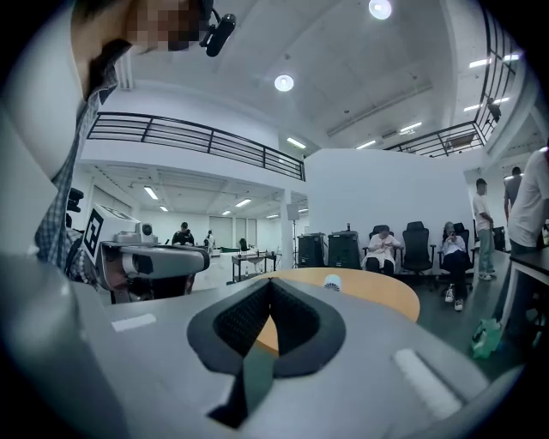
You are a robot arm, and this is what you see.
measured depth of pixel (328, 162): 3.1 metres
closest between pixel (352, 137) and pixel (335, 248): pixel (335, 248)
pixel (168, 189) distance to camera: 3.0 metres
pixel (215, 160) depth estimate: 2.4 metres
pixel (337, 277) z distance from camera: 0.4 metres
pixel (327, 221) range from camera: 3.1 metres
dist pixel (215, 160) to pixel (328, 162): 2.8 metres
